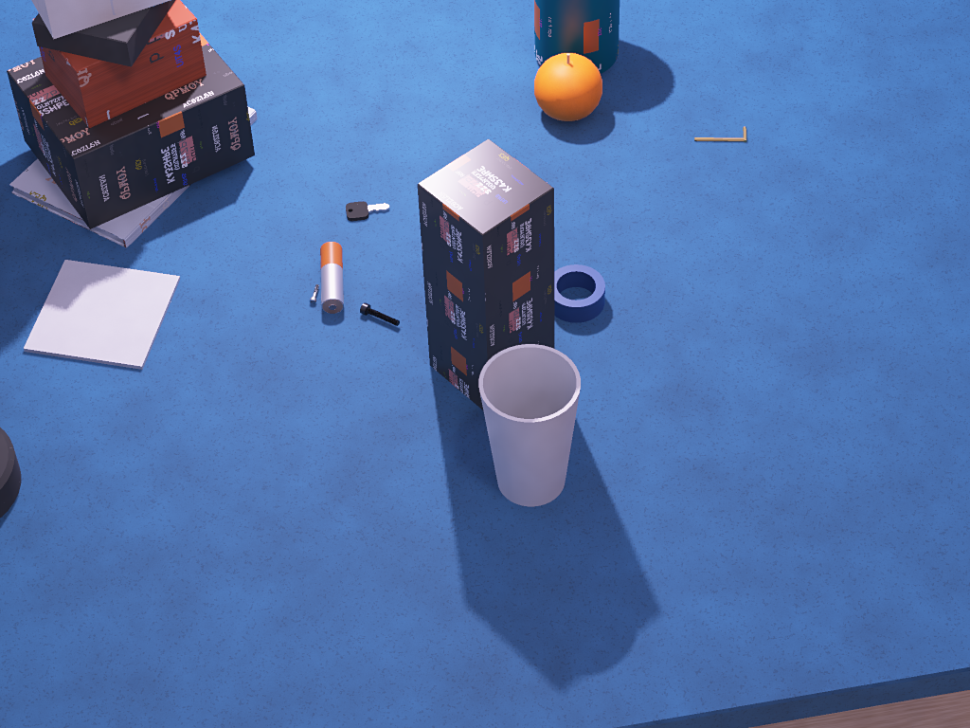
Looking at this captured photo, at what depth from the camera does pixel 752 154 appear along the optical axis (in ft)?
6.162

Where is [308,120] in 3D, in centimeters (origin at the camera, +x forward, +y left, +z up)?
(192.1, 15.7, 21.5)

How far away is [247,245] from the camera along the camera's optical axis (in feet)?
5.982

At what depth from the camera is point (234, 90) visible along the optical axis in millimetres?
1814

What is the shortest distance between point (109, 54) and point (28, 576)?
427 millimetres

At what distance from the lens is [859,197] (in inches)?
72.48

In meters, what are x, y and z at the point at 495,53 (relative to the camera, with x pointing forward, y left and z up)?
(1.973, -0.010, 0.282)

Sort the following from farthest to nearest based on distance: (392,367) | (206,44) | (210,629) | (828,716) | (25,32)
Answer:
(828,716) > (25,32) > (206,44) > (392,367) > (210,629)

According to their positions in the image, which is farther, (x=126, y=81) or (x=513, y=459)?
(x=126, y=81)

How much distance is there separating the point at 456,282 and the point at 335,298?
0.175m

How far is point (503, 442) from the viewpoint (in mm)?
1576

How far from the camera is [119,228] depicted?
1825 mm

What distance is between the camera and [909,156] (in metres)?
1.871

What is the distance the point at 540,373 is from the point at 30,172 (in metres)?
0.537

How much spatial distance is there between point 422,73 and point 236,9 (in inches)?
7.88

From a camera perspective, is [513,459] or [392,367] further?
[392,367]

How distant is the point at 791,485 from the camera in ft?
5.391
